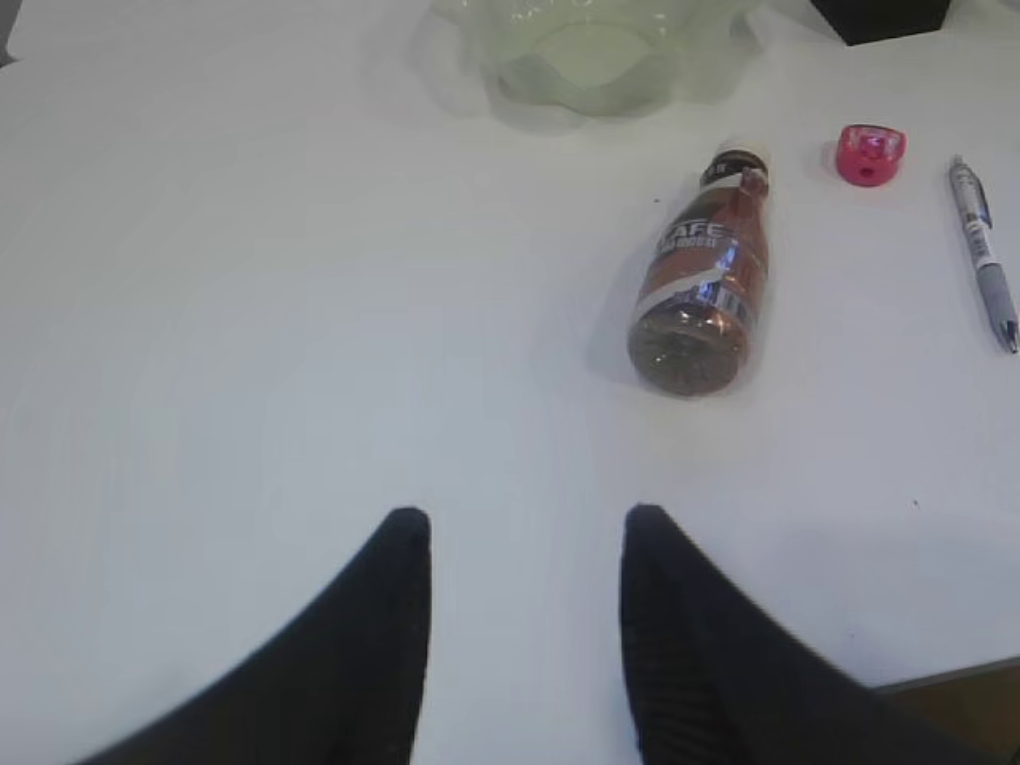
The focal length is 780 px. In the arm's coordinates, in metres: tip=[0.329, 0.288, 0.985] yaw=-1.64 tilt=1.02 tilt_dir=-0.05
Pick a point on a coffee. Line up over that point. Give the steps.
Coffee: pixel (702, 287)
Going straight down, the gripper lands: below the image
Offset right in the image: about 0.079 m
Offset up in the image: about 0.200 m
Image right, in the arm's axes = (cos(yaw), sin(yaw)) = (cos(-1.64), sin(-1.64)) = (-0.069, -0.998)
Image up, in the arm's axes = (-sin(yaw), cos(yaw)) = (0.998, -0.069)
Move = offset right * image right + offset up * image up = 0.079 * (-0.069, -0.998) + 0.200 * (0.998, -0.069) = (0.194, -0.093) m
Goal = tip + move = (0.329, 0.288) + (0.194, -0.093) = (0.523, 0.195) m
Length of the move = sqrt(0.194^2 + (-0.093)^2) = 0.215 m
Lined up already (within 0.02 m)? 0.215 >= 0.02, so no
